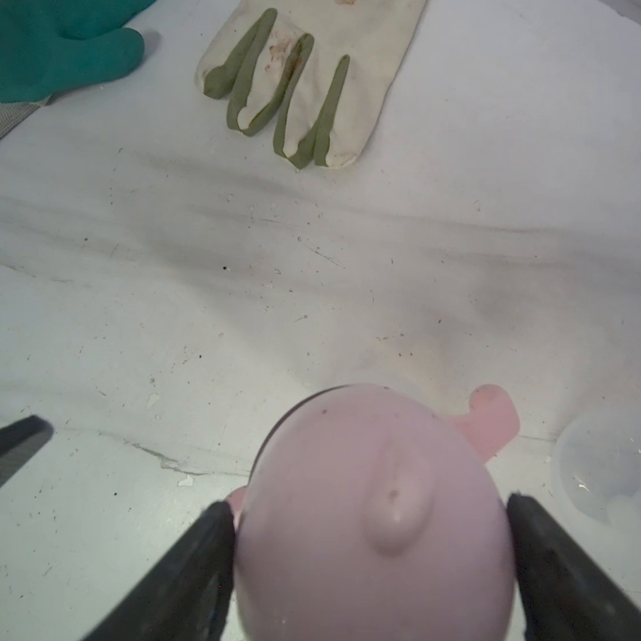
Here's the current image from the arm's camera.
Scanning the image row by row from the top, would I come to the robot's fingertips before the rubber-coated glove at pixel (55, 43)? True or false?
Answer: False.
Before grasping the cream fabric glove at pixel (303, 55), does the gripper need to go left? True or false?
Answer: True
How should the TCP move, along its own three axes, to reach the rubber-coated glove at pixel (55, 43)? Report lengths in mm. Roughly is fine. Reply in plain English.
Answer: 240 millimeters left, 120 millimeters up and 278 millimeters forward in the gripper frame.
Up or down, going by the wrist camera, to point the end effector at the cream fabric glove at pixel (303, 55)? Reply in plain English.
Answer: Should be up.
